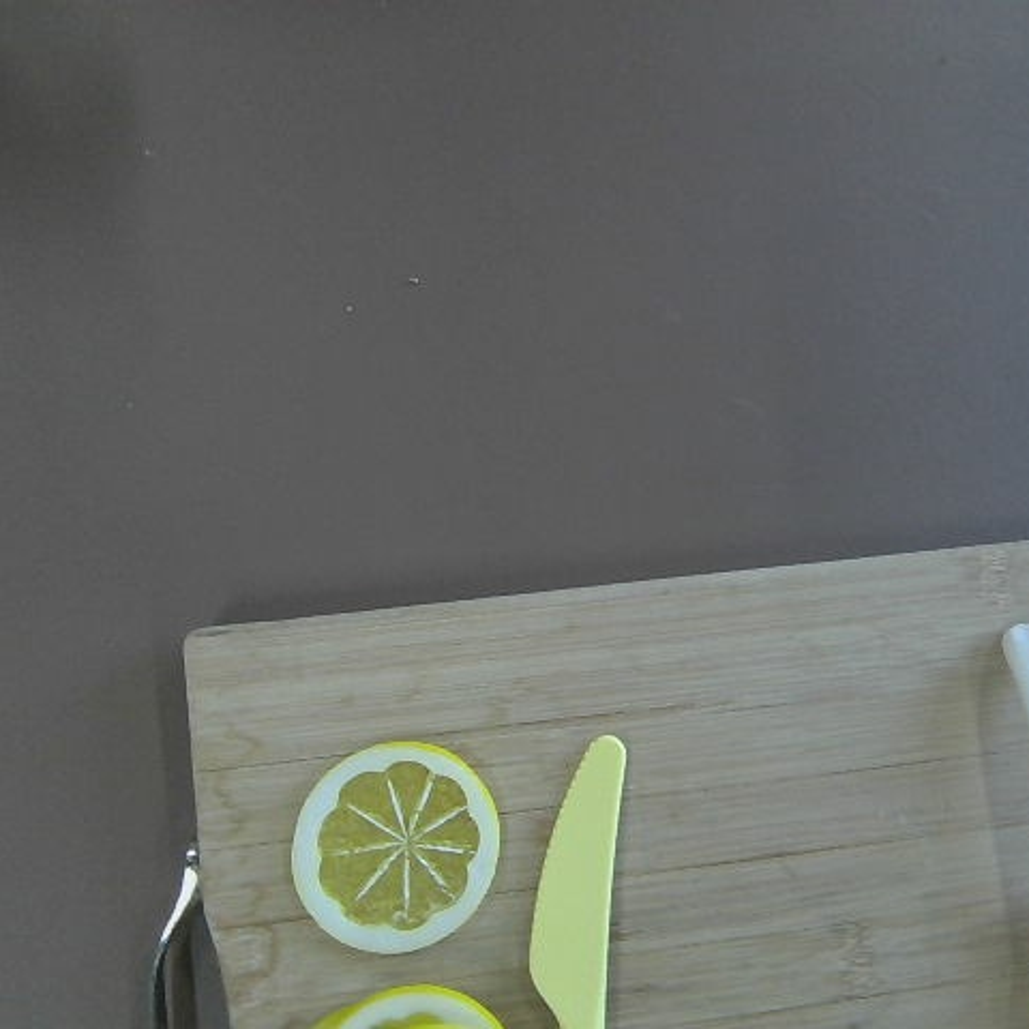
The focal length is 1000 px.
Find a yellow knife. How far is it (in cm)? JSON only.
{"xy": [569, 933], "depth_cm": 28.7}
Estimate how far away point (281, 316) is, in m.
0.31
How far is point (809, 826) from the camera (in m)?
0.30
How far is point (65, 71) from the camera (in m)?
0.31
